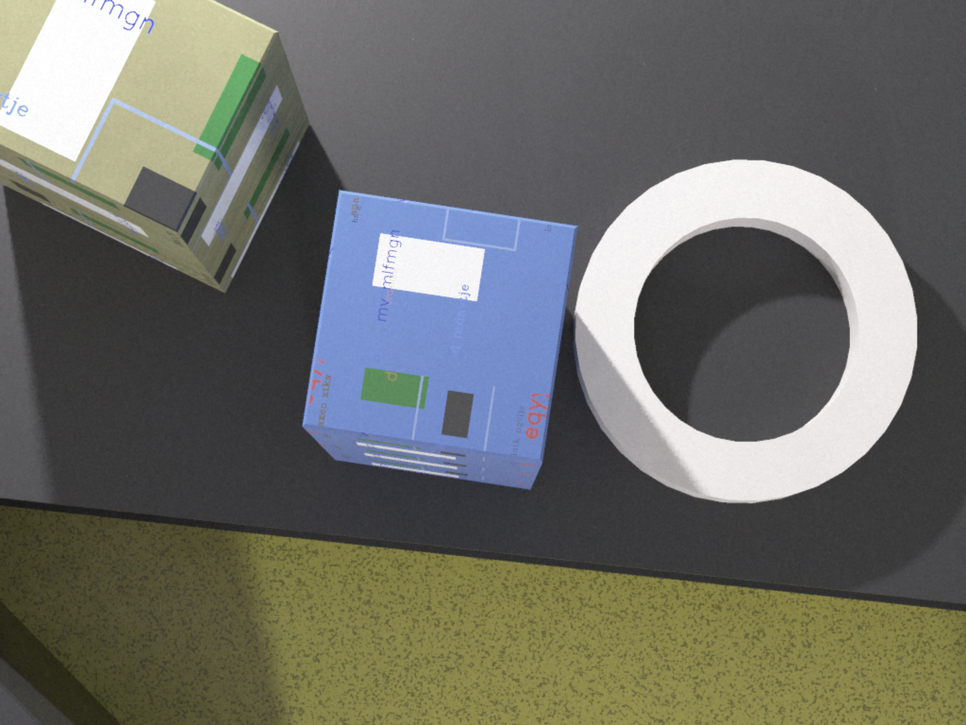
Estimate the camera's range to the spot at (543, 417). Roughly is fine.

About 84cm

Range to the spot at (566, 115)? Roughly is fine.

About 105cm

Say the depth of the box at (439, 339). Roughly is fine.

About 85cm

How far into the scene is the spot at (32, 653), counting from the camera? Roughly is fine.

About 116cm

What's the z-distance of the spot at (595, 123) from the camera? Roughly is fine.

About 105cm

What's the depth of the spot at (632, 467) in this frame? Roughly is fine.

About 104cm

